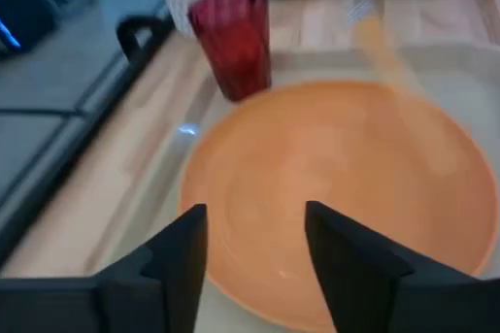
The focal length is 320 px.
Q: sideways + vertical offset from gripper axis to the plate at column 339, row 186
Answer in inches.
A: 3.5 inches to the right, then 2.3 inches down
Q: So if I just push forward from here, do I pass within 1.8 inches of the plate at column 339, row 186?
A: no
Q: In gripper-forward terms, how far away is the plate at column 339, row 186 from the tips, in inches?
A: 6.1 inches
